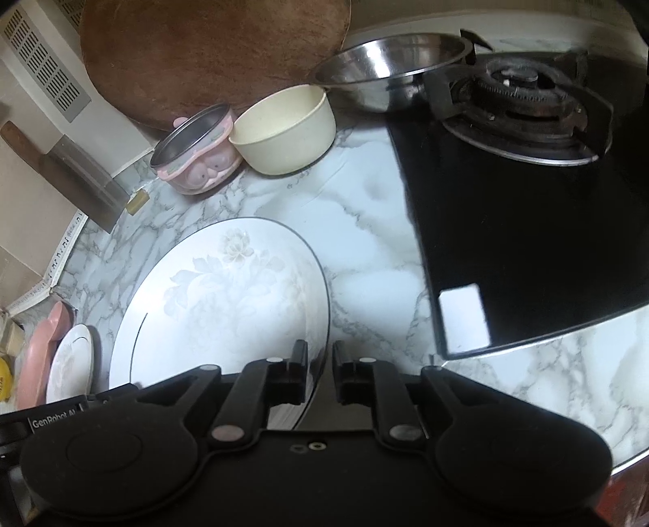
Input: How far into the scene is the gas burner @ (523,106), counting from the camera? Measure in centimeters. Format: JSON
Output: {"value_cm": 18.8}
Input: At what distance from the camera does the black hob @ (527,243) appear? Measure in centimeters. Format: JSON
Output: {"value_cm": 16.2}
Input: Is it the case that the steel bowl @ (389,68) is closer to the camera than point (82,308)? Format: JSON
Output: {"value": true}
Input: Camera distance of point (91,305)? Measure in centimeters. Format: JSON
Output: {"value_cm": 35.4}
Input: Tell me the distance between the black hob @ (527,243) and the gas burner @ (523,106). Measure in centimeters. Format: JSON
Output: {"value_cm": 13.7}
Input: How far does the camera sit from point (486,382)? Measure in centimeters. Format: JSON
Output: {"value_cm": 14.1}
